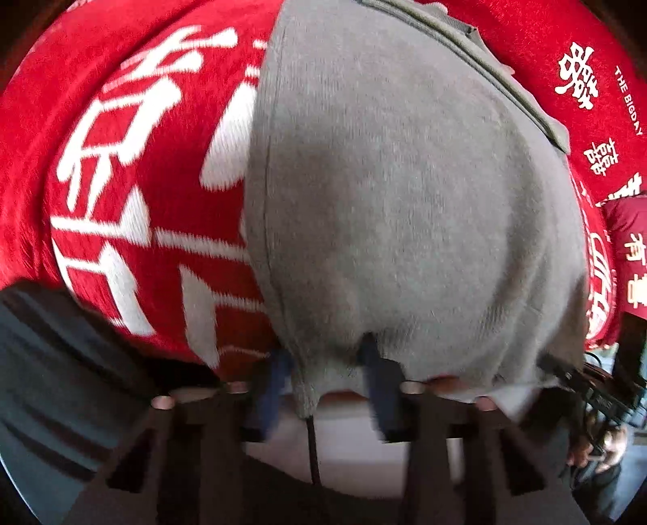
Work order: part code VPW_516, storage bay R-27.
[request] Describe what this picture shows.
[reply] A grey garment lies over red cushions or fabric with white characters, with dark gripper parts in the foreground.
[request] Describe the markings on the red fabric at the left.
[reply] Large white Chinese-style characters
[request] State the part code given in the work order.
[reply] VPW_516
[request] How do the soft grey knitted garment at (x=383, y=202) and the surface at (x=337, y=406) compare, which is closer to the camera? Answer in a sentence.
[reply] The soft grey knitted garment at (x=383, y=202) is nearer.
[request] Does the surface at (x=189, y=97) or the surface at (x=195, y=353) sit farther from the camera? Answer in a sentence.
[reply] I'd go with the surface at (x=195, y=353).
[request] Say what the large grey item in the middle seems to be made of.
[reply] Soft knitted fabric
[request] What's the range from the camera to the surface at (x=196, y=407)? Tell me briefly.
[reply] Around 2.5 inches.
